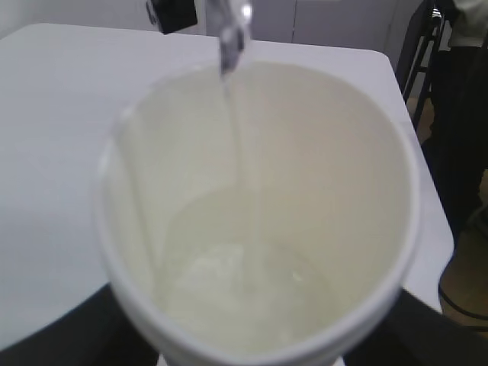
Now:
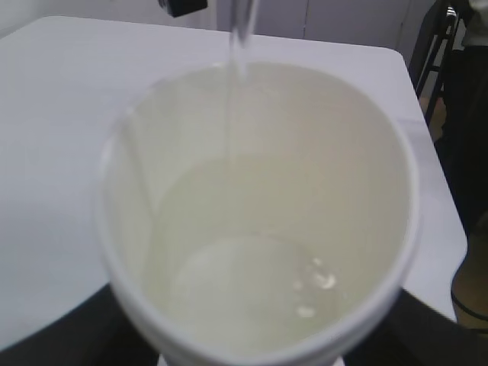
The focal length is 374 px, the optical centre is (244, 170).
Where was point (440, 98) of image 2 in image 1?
[428, 99]
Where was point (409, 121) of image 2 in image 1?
[396, 123]
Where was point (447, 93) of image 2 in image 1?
[435, 93]
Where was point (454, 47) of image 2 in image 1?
[440, 48]
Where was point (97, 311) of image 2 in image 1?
on the gripper
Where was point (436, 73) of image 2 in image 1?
[424, 74]
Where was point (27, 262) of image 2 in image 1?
[21, 272]
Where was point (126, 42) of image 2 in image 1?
[116, 48]
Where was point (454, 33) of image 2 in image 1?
[440, 35]
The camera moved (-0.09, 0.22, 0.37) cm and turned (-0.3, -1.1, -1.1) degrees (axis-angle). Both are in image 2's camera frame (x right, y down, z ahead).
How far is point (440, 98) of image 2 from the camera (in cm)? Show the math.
Match in image 1: (428, 99)
Lens distortion: small
Without the rotation = (428, 99) rotated by (0.3, 1.1, 1.1) degrees = (439, 100)
Disparity in y = 100 - 98 = 2 px, too small to triangulate
Depth ≈ 112.9 cm
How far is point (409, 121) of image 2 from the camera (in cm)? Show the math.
Match in image 1: (396, 123)
Lens distortion: small
Without the rotation = (396, 123) rotated by (0.3, 1.1, 1.1) degrees = (405, 124)
Disparity in x = 405 - 409 = -4 px, too small to triangulate
Depth ≈ 40.7 cm
